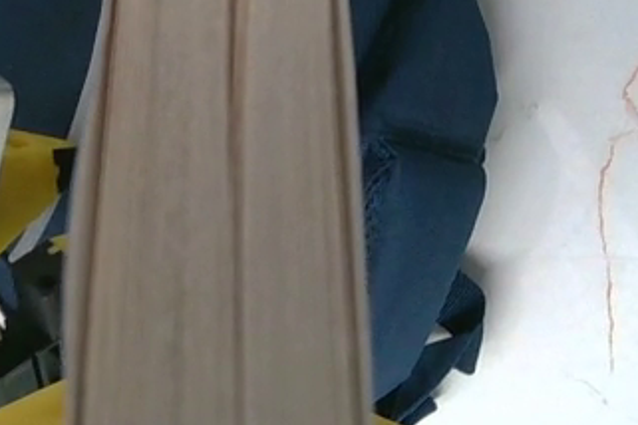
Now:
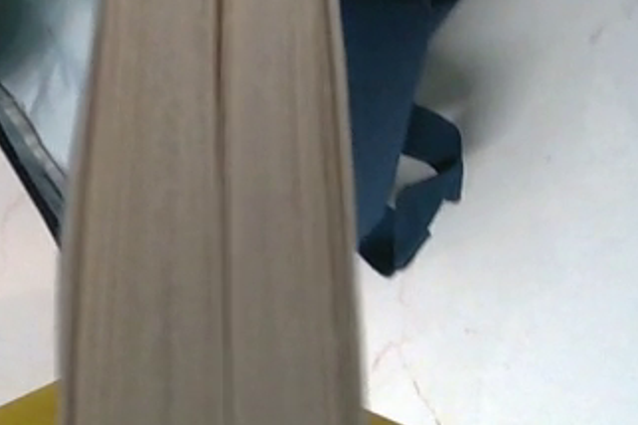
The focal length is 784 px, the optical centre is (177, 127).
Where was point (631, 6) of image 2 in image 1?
[529, 111]
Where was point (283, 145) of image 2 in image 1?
moved
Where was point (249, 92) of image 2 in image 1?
moved
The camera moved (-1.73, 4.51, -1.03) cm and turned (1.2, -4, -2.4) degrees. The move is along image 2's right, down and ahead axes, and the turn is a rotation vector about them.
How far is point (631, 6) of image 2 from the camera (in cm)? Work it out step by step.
Same point in image 1: (529, 111)
Lens distortion: small
Corrected for the turn = (529, 111) rotated by (-1.2, 4, 2.4) degrees = (597, 144)
Disparity in y = 144 - 6 = 138 px
Pixels from centre = 144 - 127 = 17 px
Depth = (focal length * move down - pixels from centre * move ahead) / disparity = (784 * 4.51 - 17 * (-1.03)) / 138 = (3535.84 - (-17.51)) / 138 = 3553.35 / 138 = 25.7 cm
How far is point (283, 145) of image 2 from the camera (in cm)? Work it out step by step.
Same point in image 1: it moved, so can't triangulate
Estimated depth: about 6.0 cm
